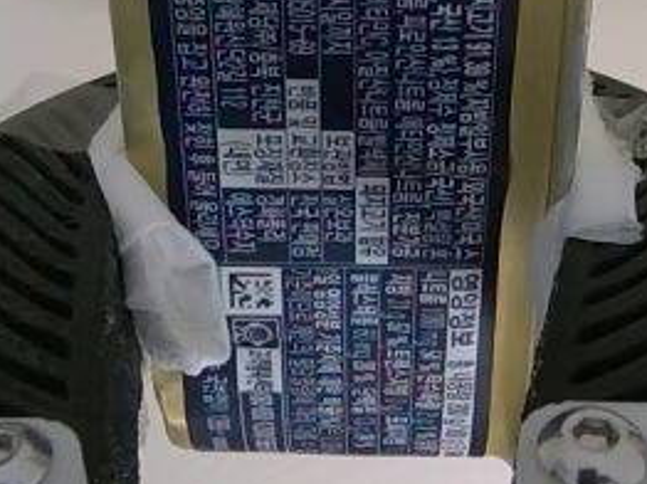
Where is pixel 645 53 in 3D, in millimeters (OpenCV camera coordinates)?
(75, -44, 217)

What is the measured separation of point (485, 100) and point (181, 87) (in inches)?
1.18

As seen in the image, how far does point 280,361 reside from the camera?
0.112 meters

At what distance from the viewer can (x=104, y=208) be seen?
9.9 cm

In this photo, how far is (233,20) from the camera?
0.304 ft

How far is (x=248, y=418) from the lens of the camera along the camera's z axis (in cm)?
11.6

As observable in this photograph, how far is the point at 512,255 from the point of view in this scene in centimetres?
10.2

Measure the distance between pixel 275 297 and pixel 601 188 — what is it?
0.037 metres

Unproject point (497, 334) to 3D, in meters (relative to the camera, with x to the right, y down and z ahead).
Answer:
(0.019, 0.010, 0.108)

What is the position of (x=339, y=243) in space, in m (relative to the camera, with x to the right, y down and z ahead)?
(0.002, 0.000, 0.104)

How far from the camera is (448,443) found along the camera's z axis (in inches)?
4.58

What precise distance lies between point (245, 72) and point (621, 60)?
146 millimetres

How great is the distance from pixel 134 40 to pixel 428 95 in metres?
0.029

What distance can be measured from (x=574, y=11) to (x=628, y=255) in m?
0.024

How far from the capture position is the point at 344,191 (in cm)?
10.0

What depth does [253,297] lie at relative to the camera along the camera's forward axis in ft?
0.354

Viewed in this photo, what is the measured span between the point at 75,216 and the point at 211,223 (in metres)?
0.014

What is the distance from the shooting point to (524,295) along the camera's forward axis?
104mm
